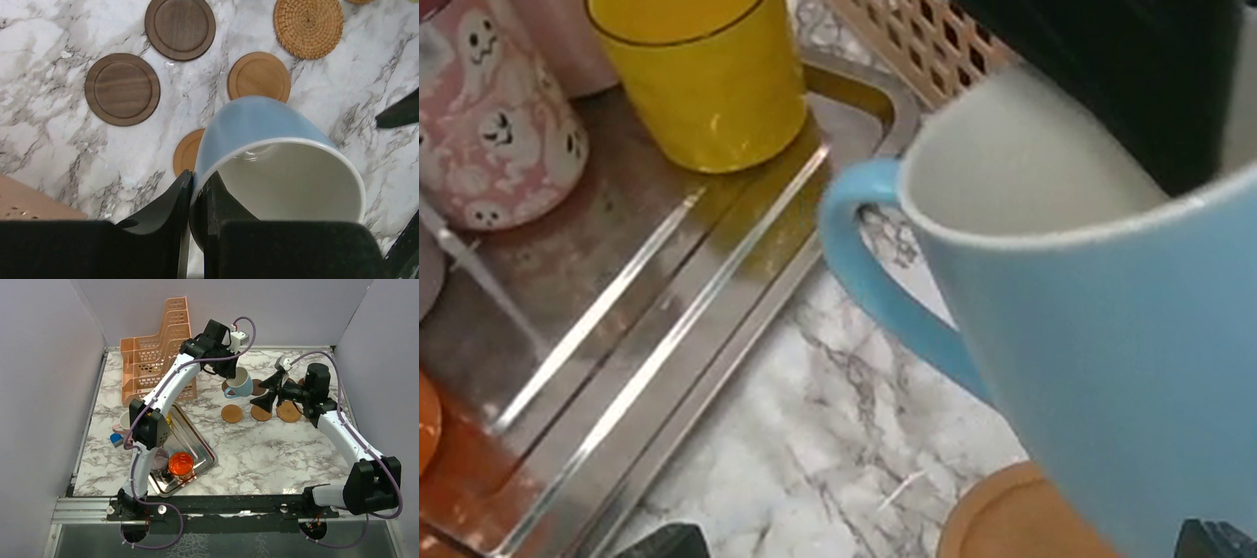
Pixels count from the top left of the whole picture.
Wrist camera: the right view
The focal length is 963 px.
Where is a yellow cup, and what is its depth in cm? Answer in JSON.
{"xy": [701, 40], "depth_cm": 41.5}
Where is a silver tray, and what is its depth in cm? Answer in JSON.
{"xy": [687, 320], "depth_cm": 44.8}
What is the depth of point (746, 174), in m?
0.490
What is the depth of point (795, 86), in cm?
47.7
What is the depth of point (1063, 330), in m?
0.163
